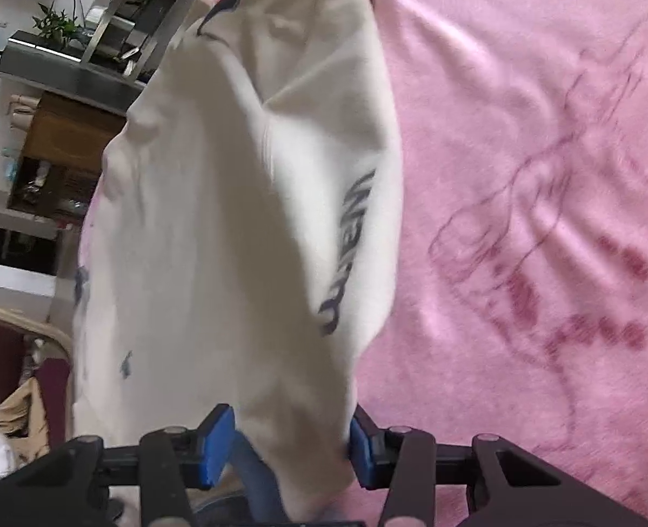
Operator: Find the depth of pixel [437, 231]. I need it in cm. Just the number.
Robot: 14.2
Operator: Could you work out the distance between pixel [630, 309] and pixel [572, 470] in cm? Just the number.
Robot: 4.7
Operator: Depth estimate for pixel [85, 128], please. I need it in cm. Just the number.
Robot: 187.3
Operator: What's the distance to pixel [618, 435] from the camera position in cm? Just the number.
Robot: 7.9
